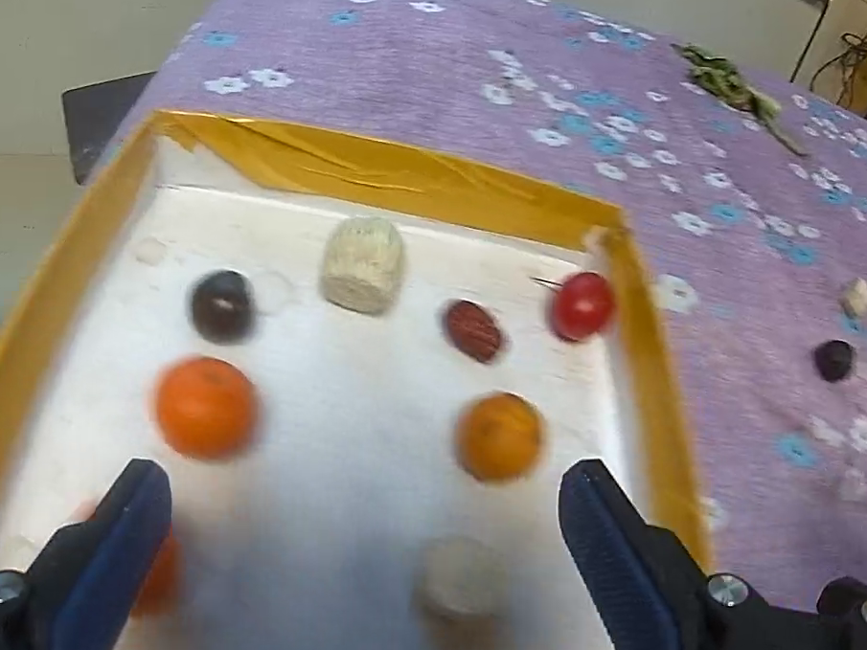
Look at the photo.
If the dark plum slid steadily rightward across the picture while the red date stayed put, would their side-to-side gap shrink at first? yes
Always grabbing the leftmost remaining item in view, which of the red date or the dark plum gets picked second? the red date
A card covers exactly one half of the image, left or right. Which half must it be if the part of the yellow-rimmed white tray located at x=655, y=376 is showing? left
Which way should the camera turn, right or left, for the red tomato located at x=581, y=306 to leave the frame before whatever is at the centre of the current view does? left
